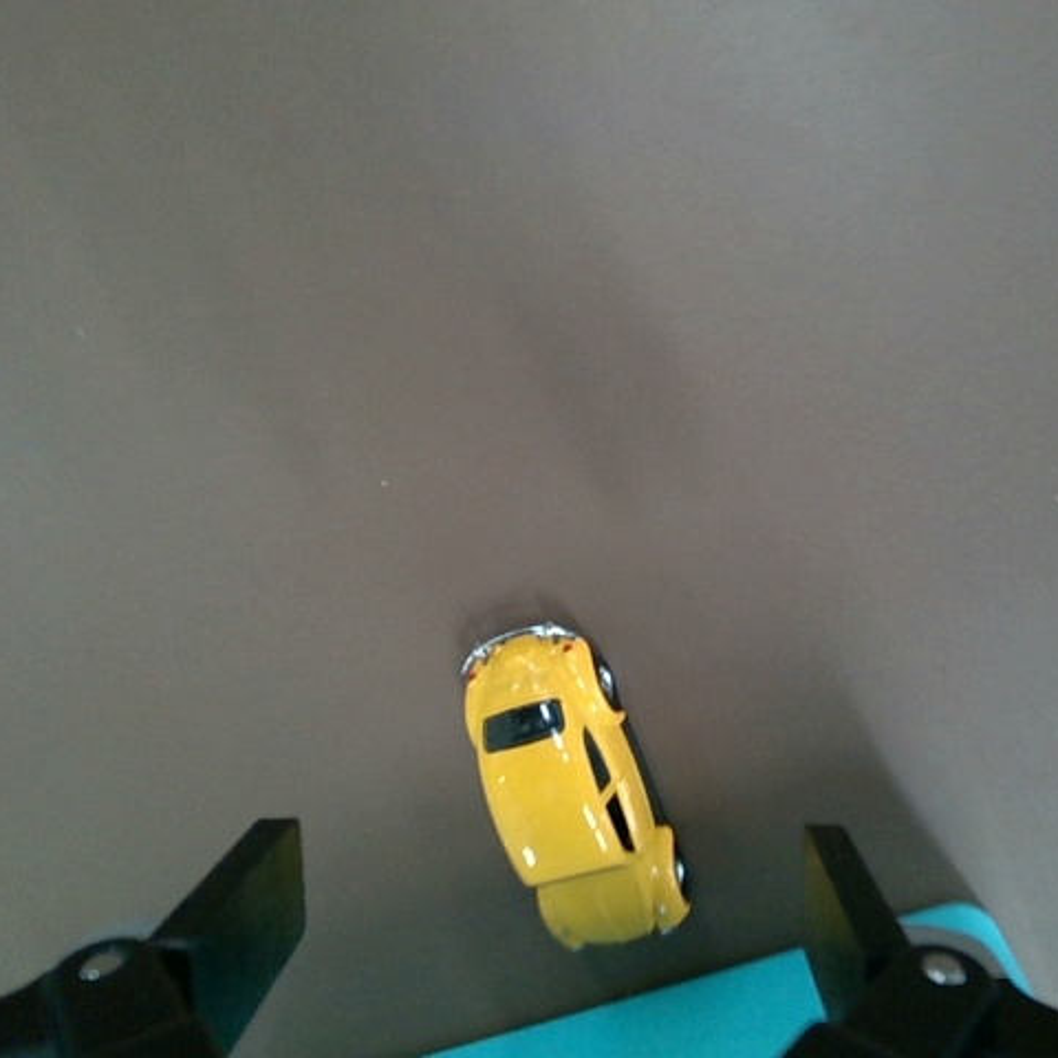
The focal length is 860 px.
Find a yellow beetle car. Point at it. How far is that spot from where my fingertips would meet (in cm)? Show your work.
Where the fingertips would meet: at (559, 843), depth: about 16.4 cm
Yellow beetle car: at (567, 785), depth: about 24.9 cm
Forward = object depth - fingertip depth = 24.9 - 16.4 = 8.5 cm
Right of the fingertips: about -0.3 cm
Down from the fingertips: about 1.4 cm
Distance = sqrt(forward^2 + right^2 + down^2) = sqrt(8.5^2 + (-0.3)^2 + 1.4^2) = 8.6 cm
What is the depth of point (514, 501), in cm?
27.0
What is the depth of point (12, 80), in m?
0.27
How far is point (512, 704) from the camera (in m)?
0.26
